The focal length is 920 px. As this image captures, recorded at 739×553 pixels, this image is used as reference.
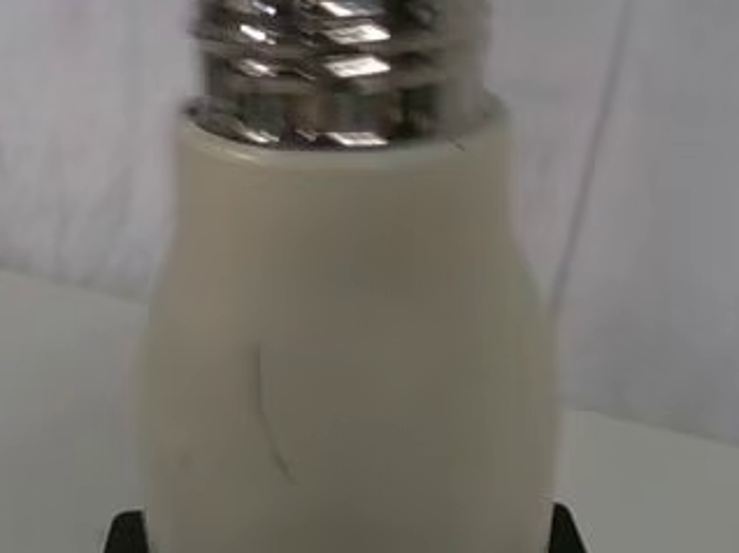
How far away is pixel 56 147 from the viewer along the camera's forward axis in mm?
580

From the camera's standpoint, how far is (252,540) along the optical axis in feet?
0.45

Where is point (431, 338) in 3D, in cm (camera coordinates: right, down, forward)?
(0.8, 0.8, 12.5)

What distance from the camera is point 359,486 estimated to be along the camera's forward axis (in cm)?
13.0

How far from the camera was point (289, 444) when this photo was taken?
0.13 m

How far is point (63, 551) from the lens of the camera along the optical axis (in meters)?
0.34

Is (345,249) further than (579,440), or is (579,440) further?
(579,440)

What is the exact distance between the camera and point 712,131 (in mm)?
419

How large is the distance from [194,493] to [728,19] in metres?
0.35

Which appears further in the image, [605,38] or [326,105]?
[605,38]

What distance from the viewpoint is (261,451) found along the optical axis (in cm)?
12.9

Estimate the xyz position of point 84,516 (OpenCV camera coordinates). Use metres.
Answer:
(-0.111, 0.094, 0.353)

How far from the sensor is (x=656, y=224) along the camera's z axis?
1.458ft

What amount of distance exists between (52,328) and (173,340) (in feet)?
1.25

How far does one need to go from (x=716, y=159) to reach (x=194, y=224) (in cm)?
35.2

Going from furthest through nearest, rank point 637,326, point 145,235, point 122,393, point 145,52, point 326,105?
point 145,235
point 145,52
point 637,326
point 122,393
point 326,105

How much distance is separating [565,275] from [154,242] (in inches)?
10.29

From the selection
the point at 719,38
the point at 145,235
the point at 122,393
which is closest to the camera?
the point at 719,38

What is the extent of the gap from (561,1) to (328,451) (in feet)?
1.12

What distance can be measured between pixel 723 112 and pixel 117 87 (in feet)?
1.11

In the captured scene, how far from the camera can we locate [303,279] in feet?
0.39

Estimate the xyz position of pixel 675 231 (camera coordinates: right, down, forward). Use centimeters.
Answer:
(14.4, -2.2, 44.2)
